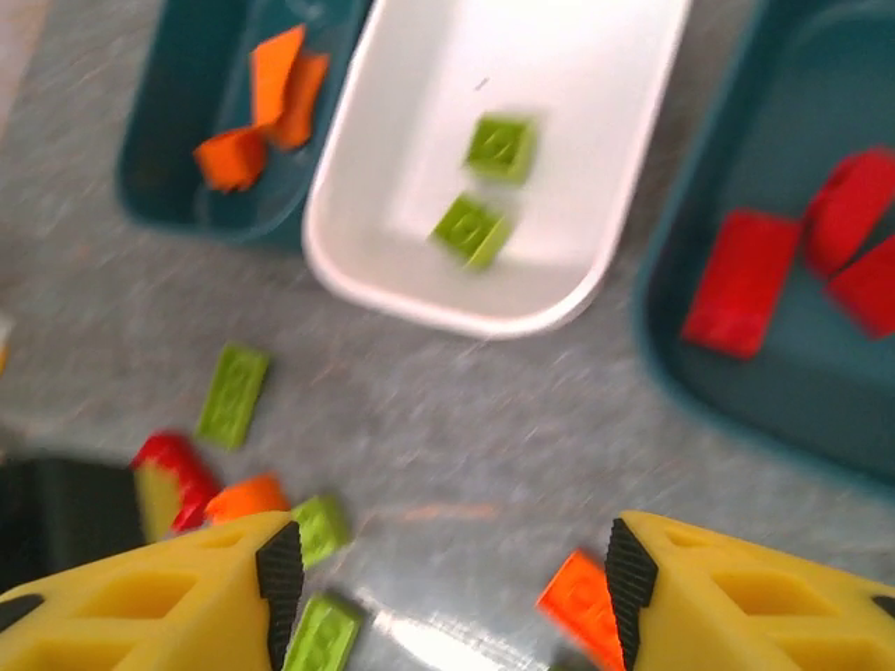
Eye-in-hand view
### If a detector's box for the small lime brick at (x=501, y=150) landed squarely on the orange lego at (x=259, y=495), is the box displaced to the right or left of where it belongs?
left

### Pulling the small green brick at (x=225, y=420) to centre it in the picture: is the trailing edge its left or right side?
left

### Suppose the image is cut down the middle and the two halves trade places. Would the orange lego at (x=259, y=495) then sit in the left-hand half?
no

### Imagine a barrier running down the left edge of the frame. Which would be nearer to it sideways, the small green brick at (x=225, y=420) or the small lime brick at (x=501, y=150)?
the small green brick

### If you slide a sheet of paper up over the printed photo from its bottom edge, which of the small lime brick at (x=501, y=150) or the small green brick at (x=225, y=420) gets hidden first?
the small green brick

